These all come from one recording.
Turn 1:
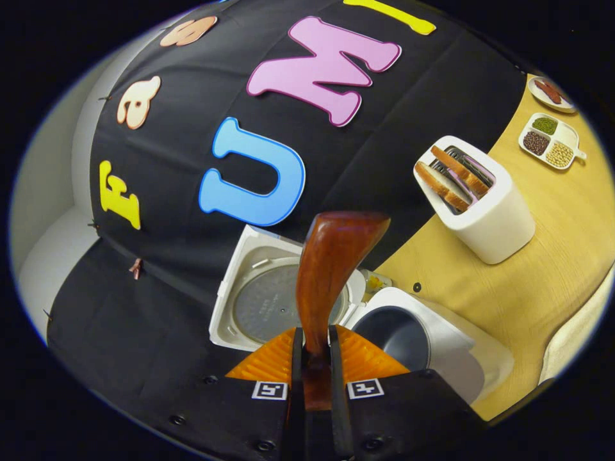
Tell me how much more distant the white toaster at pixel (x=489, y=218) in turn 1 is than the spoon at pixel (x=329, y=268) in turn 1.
Roughly 8.9 centimeters

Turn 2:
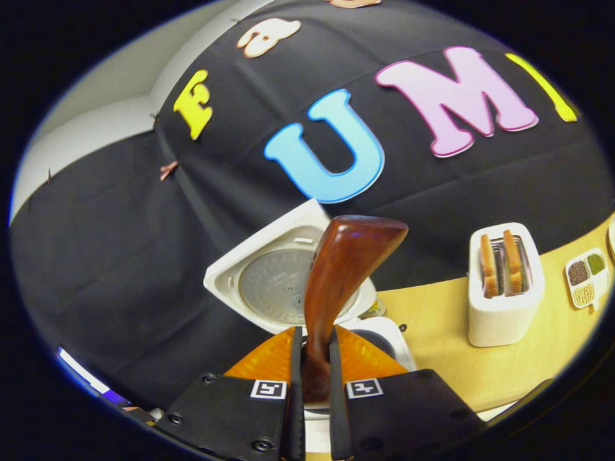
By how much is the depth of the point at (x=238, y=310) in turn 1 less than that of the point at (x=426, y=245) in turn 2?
26.5 centimeters

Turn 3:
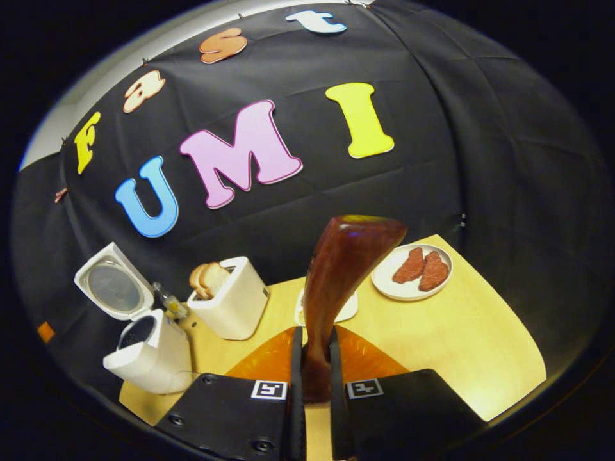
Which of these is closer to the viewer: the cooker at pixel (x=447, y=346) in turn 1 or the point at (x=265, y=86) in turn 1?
The cooker at pixel (x=447, y=346) in turn 1

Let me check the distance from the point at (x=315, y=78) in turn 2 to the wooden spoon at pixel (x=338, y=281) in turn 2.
Roughly 57.9 centimeters

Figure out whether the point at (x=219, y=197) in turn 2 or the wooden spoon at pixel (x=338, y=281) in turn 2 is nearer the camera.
The wooden spoon at pixel (x=338, y=281) in turn 2

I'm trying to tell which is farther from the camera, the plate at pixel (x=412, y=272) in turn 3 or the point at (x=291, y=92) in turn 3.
The point at (x=291, y=92) in turn 3

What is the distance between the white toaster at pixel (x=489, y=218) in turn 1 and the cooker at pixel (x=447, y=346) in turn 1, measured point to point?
Roughly 18.0 centimeters

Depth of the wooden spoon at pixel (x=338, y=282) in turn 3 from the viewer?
Roughly 9.1 centimeters

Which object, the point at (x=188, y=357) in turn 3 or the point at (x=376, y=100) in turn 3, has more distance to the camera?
The point at (x=376, y=100) in turn 3

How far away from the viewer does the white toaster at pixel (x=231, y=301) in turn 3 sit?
Roughly 42.4 centimeters

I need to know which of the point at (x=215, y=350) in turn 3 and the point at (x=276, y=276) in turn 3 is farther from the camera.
The point at (x=276, y=276) in turn 3

